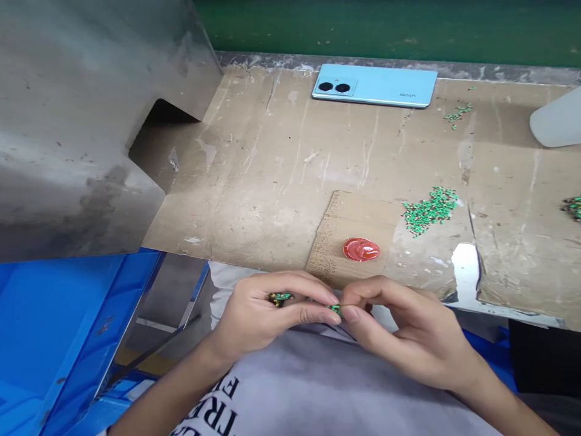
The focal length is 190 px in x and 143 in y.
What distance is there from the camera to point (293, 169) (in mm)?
270

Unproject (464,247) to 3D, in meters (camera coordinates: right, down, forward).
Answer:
(0.212, 0.048, 0.242)

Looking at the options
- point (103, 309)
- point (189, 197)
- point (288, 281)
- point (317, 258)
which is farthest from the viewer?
point (103, 309)

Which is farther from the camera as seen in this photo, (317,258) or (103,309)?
(103,309)

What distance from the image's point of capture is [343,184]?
0.263m

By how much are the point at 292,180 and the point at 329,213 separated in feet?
0.262

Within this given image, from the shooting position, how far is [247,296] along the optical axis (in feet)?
0.523

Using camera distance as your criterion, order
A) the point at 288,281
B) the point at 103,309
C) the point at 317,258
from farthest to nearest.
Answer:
the point at 103,309, the point at 317,258, the point at 288,281

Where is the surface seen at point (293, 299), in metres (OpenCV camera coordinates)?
(0.003, 0.105, 0.182)

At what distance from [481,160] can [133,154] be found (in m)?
0.498

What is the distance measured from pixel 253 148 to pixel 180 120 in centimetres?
13.9

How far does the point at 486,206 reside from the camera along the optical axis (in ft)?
0.818

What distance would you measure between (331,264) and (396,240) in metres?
0.092

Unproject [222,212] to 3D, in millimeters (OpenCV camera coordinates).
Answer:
(-96, -9, 262)

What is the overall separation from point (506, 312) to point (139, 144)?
1.885 ft

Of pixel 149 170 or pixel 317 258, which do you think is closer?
pixel 317 258

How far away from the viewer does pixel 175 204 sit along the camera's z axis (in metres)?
0.268

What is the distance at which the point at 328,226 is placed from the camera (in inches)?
9.84

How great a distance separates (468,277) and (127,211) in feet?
1.395

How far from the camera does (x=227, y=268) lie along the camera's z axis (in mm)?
360

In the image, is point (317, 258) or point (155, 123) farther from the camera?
point (155, 123)

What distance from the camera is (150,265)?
46.4 centimetres

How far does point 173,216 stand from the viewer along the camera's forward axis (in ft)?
0.869
